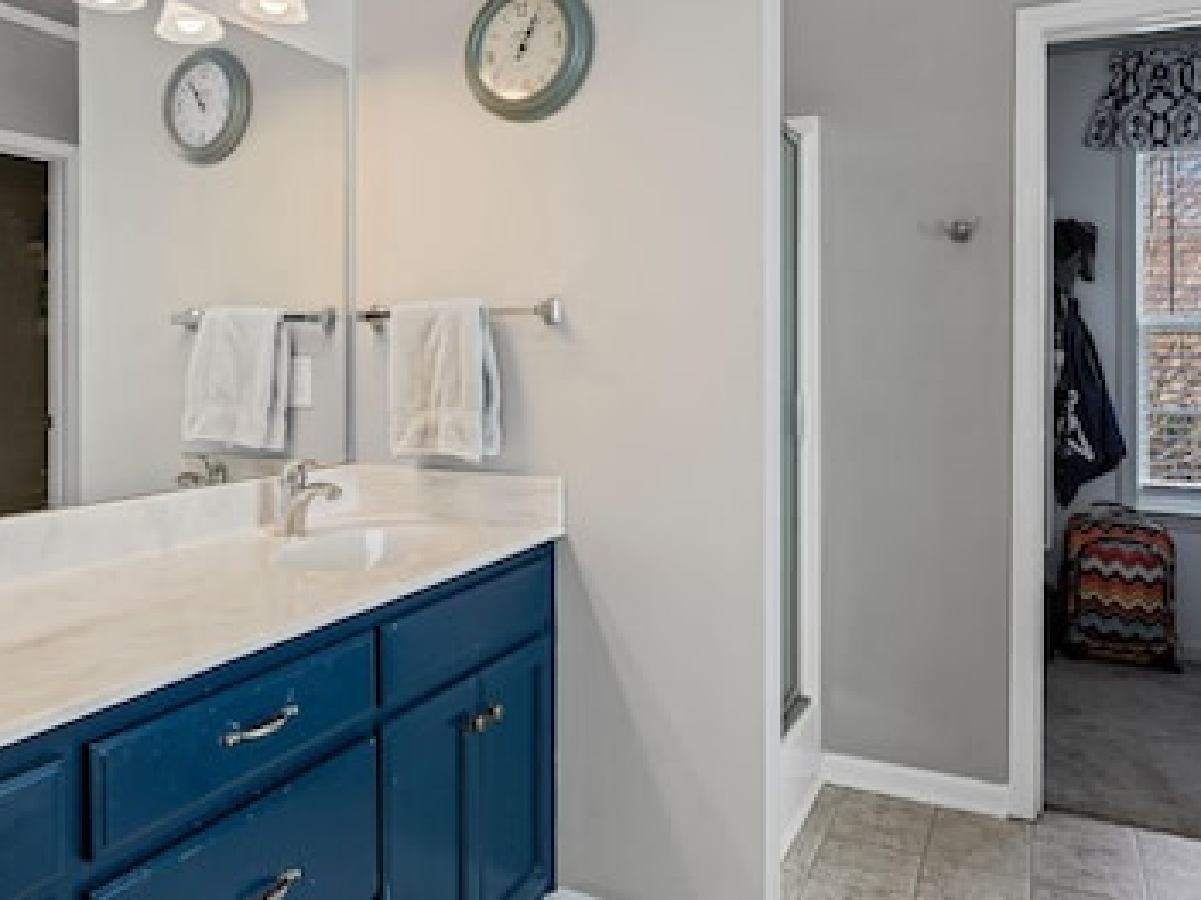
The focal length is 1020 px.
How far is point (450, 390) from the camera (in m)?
2.22
